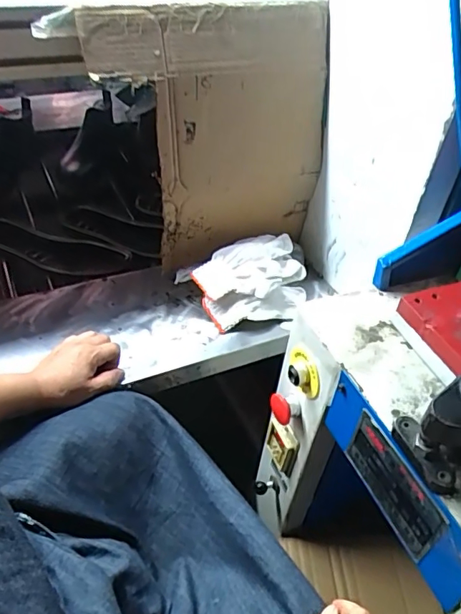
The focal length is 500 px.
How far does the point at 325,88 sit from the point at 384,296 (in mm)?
348

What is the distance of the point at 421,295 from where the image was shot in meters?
0.523

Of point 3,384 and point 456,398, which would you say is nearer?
point 456,398

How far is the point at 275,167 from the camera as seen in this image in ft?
2.493

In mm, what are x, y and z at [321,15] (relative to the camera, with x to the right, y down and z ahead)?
(122, -393, 683)

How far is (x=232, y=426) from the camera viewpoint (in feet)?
4.466

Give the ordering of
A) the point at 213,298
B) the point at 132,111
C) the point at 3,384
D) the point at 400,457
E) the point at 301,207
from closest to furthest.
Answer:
the point at 400,457, the point at 3,384, the point at 213,298, the point at 301,207, the point at 132,111

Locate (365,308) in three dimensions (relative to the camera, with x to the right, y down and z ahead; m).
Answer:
(0.150, 0.002, 0.556)

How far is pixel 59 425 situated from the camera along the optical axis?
57.8cm

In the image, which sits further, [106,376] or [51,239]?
[51,239]

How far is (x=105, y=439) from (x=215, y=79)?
470 millimetres

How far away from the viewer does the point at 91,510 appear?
0.532 metres

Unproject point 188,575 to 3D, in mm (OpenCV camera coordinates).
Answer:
(-46, 298, 549)

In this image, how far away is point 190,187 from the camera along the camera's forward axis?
0.703 m

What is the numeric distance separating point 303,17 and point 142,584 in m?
0.713

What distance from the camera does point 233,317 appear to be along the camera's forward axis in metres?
0.757

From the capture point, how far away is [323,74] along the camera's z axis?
0.719 metres

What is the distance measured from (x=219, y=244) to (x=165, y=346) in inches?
7.49

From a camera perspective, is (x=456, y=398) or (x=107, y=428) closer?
(x=456, y=398)

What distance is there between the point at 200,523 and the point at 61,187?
0.758 m

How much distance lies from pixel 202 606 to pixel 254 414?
827 millimetres

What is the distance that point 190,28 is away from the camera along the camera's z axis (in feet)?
2.036

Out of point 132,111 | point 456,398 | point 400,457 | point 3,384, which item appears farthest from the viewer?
point 132,111
